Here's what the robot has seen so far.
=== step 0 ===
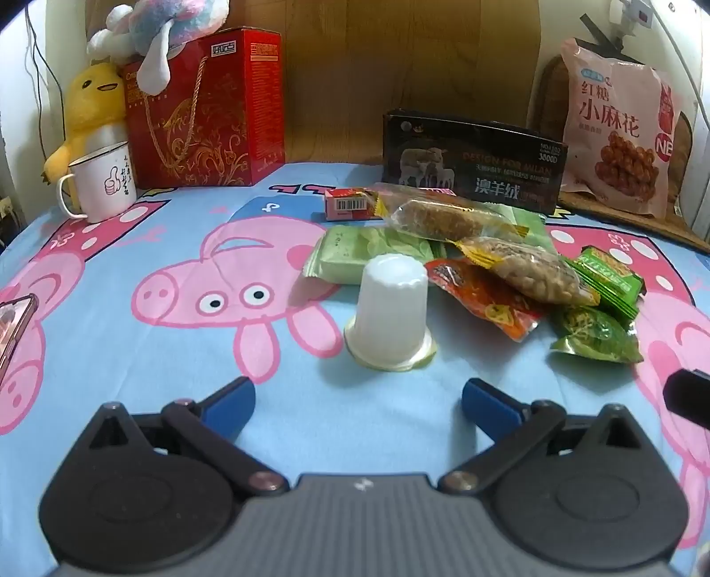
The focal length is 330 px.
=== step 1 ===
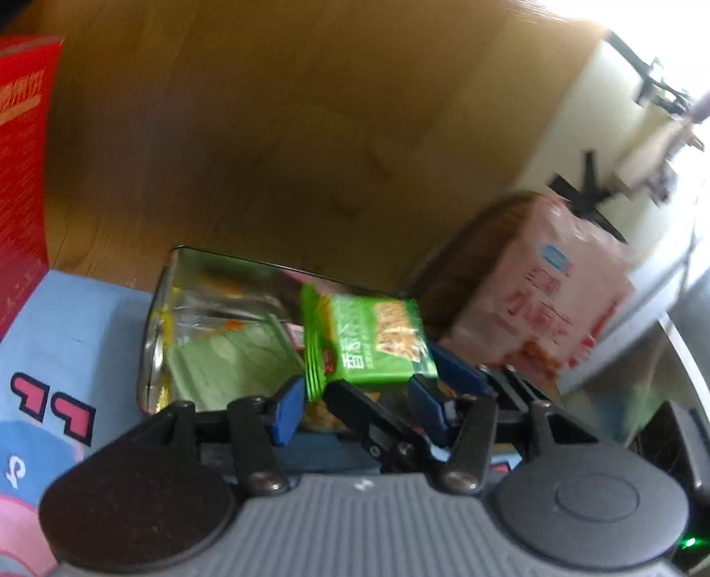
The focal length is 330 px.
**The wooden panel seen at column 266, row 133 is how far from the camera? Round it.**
About 0.19m

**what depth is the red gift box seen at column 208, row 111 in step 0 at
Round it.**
About 0.30m

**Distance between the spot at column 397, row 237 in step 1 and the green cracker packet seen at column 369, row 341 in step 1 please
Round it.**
About 0.16m

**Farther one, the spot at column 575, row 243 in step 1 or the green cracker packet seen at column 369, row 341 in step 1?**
The spot at column 575, row 243 in step 1

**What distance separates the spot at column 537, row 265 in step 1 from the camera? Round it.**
About 0.27m

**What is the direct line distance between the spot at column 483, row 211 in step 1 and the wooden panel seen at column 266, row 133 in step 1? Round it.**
About 0.21m

